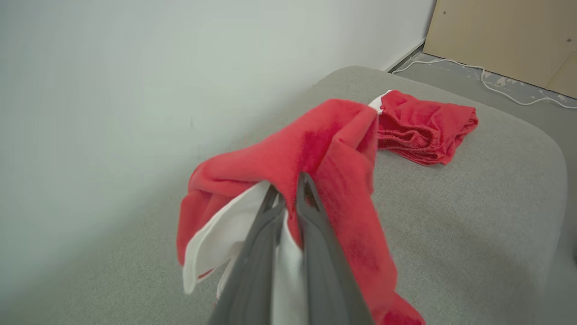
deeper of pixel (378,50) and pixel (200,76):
pixel (378,50)
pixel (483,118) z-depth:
40.4 centimeters
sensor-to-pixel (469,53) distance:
112.2 centimeters
